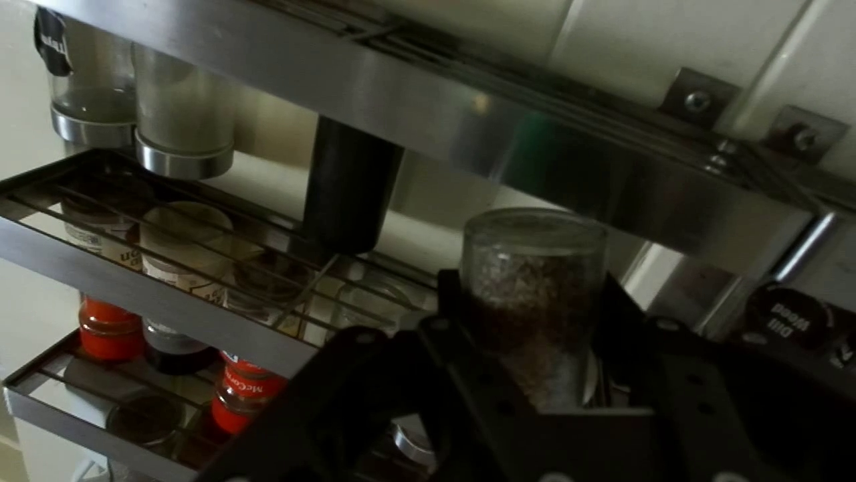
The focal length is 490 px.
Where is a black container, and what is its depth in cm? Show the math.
Location: (355, 158)
Opposite edges: (309, 178), (389, 201)
Apparent span = sqrt((389 - 309)^2 + (201 - 178)^2) = 83 px
Actual span: about 3.6 cm
Depth = focal length * actual span / apparent span = 490 * 3.6 / 83 = 21.3 cm
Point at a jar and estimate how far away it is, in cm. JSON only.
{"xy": [185, 96], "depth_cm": 22.2}
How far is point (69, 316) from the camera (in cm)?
34.6
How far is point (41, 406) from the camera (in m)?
0.284
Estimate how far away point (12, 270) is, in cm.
33.5
